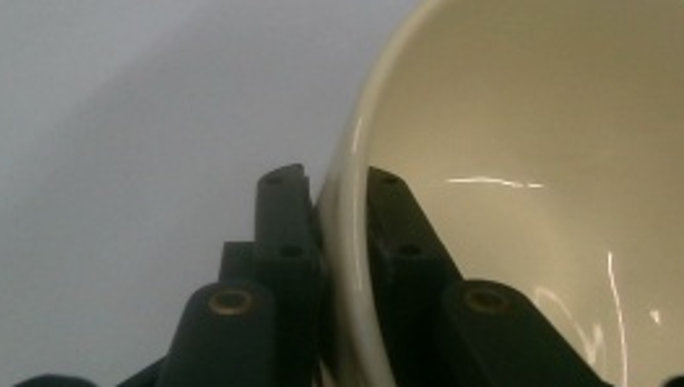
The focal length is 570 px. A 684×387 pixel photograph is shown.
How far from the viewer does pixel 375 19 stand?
0.583 feet

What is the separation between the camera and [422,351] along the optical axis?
0.07 m

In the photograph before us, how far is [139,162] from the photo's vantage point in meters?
0.13

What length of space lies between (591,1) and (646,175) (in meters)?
0.04

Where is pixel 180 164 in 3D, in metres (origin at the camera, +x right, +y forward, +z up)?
(-0.040, 0.135, 0.007)

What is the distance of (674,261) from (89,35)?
14.5 centimetres

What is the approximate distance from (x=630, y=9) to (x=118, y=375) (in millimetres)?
123

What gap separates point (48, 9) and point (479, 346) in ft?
0.43

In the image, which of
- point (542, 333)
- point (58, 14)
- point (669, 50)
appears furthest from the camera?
point (58, 14)

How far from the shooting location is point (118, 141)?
0.429 ft

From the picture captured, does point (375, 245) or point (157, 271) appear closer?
point (375, 245)

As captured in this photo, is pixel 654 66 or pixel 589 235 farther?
pixel 589 235

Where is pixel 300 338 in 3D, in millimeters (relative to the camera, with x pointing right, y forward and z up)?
(-6, 76, -19)

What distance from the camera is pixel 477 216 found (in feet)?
0.46

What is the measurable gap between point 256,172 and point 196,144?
0.02m

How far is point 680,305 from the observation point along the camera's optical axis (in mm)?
125

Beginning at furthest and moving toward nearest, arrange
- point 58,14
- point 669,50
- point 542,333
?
point 58,14 > point 669,50 > point 542,333

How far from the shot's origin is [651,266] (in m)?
0.13

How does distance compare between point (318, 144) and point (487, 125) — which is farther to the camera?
point (318, 144)

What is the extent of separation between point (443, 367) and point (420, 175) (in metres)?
0.07

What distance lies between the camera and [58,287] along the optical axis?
11.5 cm

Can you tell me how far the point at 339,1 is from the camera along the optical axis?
0.573 feet

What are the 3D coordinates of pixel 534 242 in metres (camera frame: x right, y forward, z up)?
(0.045, 0.141, -0.012)
